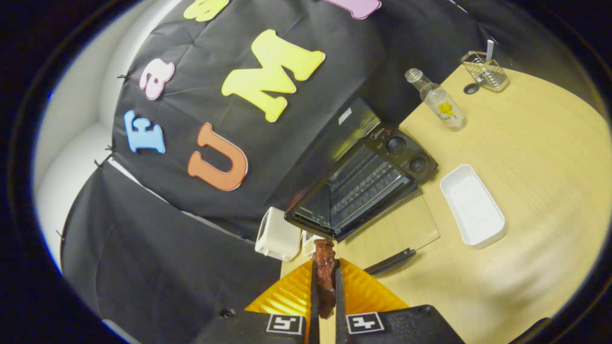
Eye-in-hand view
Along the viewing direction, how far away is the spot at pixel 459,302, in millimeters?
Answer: 160 mm or so.
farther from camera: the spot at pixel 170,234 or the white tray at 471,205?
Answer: Farther: the spot at pixel 170,234
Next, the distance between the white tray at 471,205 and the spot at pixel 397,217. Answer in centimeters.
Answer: Somewhere around 19.7 cm.
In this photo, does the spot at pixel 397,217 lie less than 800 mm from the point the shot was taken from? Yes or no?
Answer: yes
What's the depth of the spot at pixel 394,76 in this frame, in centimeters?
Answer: Maybe 58.4 cm.
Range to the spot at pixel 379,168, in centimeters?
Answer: About 50.7 cm.
